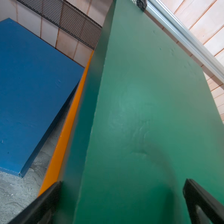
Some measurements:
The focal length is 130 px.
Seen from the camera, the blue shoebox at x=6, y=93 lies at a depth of 28.3 centimetres.
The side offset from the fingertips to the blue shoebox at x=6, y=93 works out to 26.6 centimetres to the left.
